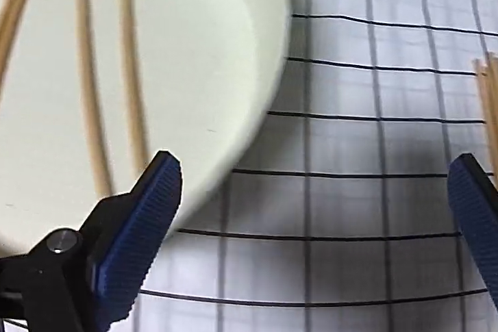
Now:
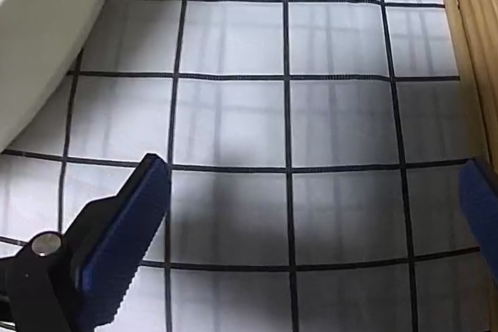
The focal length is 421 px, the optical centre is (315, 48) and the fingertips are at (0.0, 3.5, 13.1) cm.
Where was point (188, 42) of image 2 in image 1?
[314, 150]
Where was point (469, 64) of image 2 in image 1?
out of view
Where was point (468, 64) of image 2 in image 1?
out of view
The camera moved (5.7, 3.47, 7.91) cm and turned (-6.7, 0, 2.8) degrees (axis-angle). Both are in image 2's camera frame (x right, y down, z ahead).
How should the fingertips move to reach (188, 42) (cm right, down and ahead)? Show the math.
In image 1: (314, 150)
Lens distortion: small
With the camera's turn undone = (314, 150) rotated by (6.7, 0, -2.8) degrees = (318, 99)
Disparity in x = 318 - 188 = 130 px
Pixels from centre = 318 - 315 = 3 px
Depth = (focal length · move right - pixels from centre · move ahead) / disparity = (421 · 5.7 - 3 · 7.91) / 130 = (2399.7 - 23.73) / 130 = 2375.97 / 130 = 18.3 cm
Right of the camera ≈ -5.7 cm
Down from the camera ≈ -0.2 cm
Offset = (right, down, depth) - fingertips = (-5.7, -0.2, 18.3) - (0.0, 3.5, 13.1) = (-5.7, -3.7, 5.2) cm
Between the fingers? no
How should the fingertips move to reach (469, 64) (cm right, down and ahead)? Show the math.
In image 1: out of view, so can't triangulate
Estimated depth ≈ 18.9 cm
Right of the camera ≈ 7.3 cm
Down from the camera ≈ 0.8 cm
Offset = (right, down, depth) - fingertips = (7.3, 0.8, 18.9) - (0.0, 3.5, 13.1) = (7.3, -2.7, 5.8) cm
Between the fingers? no
